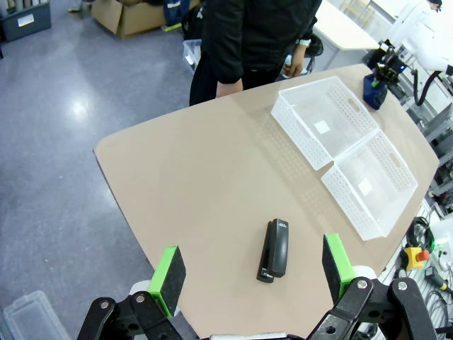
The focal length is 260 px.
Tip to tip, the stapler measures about 12.1 centimetres.
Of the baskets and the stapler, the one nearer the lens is the stapler.
